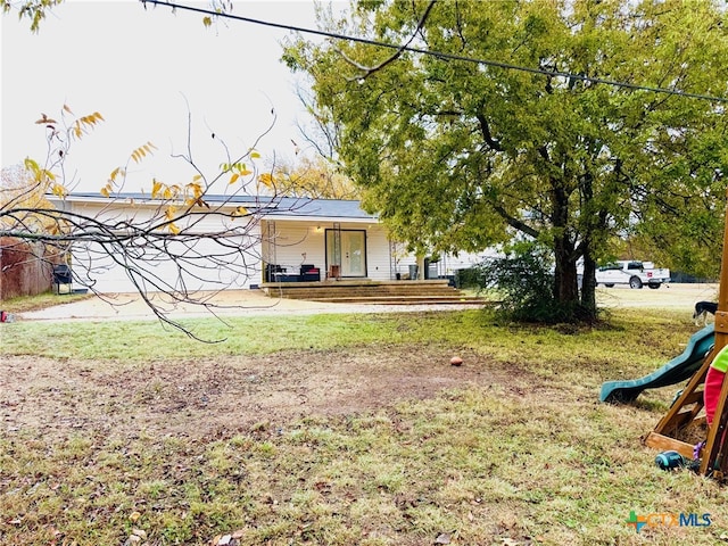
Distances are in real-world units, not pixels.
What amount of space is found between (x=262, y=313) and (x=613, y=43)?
30.3 feet

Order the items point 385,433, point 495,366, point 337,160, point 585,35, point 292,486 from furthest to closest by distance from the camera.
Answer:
point 337,160, point 585,35, point 495,366, point 385,433, point 292,486

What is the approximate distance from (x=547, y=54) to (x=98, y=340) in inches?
351

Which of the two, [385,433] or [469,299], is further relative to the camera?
[469,299]

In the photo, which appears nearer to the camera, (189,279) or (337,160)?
(337,160)

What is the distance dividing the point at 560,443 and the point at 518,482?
0.81 meters

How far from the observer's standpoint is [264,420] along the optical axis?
408 centimetres

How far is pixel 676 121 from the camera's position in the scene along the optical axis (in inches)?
270

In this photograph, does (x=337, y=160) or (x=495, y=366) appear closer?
(x=495, y=366)

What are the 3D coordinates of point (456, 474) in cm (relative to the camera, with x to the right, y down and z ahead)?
(60, 131, 297)

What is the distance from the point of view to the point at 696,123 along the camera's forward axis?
7027 millimetres

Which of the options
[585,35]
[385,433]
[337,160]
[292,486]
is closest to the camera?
[292,486]

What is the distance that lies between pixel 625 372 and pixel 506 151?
13.2 feet

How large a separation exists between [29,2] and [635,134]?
7354 millimetres

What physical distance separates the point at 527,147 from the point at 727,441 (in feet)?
17.7

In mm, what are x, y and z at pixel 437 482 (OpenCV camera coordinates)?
(462, 1320, 2881)

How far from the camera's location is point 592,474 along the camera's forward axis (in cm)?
294

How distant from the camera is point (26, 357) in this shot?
256 inches

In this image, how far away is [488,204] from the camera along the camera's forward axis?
8.20m

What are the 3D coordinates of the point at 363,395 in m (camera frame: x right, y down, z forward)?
(-0.01, 1.28, 4.78)

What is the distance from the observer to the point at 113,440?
367cm

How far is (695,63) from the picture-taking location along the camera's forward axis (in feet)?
21.8

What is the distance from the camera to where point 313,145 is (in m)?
27.9
